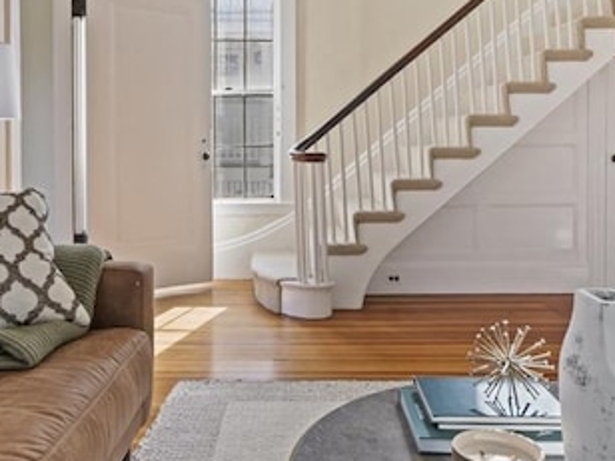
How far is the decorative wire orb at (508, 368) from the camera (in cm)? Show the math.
Edge pixels: (508, 320), (509, 417)
Real span ≈ 20.5 cm
Span in pixels = √((509 - 508)² + (417 - 320)²) = 97 px
Focal length ≈ 650 px
Distance = focal length · real span / span in pixels = 650 · 20.5 / 97 = 137.4 cm
